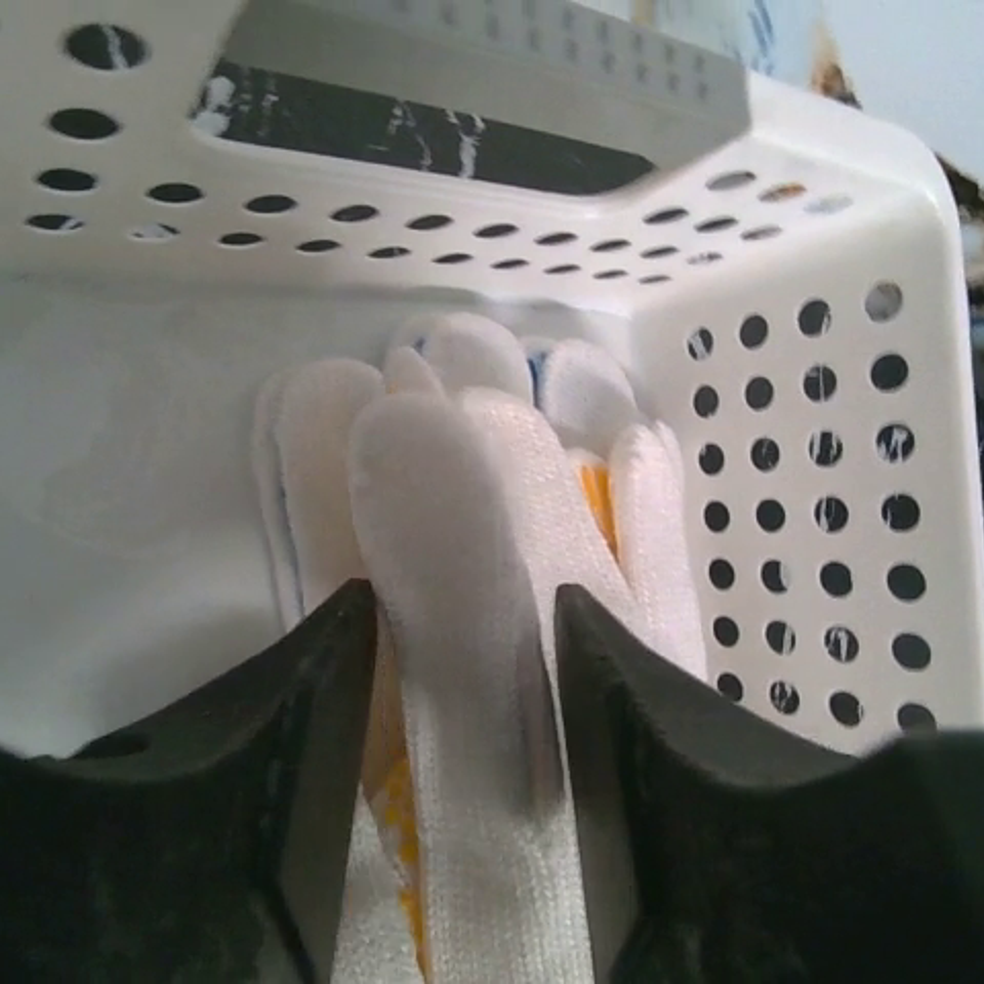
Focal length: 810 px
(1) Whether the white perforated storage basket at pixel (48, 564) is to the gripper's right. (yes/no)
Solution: no
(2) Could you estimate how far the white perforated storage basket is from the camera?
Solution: Its depth is about 138 mm.
